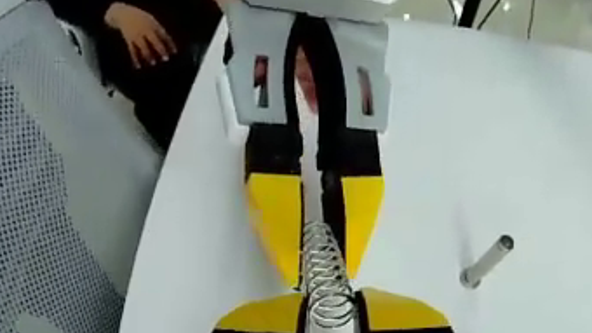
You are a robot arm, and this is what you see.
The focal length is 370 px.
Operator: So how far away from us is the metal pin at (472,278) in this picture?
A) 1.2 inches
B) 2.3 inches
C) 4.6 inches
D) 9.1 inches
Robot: D)
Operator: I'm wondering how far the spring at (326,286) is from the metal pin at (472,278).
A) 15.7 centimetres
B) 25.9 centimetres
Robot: A)
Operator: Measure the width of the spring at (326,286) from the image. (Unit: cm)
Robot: 1.6 centimetres
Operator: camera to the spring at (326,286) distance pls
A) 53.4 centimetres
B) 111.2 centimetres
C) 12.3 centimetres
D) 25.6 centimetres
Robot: C)
